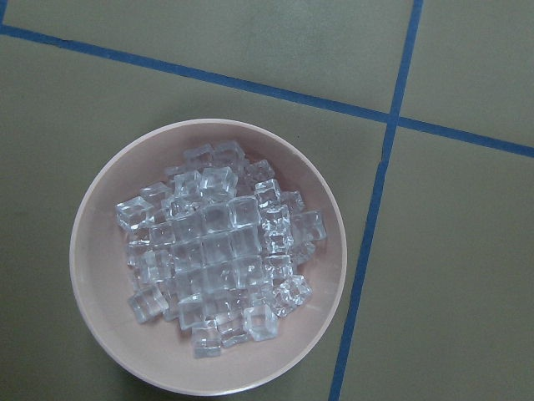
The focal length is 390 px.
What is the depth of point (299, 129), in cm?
38.5
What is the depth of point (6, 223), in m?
0.372
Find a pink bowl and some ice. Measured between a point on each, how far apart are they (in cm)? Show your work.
Pink bowl: pixel (151, 350), depth ~ 31.1 cm
Ice: pixel (260, 319), depth ~ 32.9 cm
Gap in the image plane ~ 9.0 cm
Depth gap = 32.9 - 31.1 = 1.8 cm
Total distance = sqrt(gap in the image plane**2 + depth gap**2) = sqrt(9.0**2 + 1.8**2) = 9.2 cm
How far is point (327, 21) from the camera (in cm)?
39.0
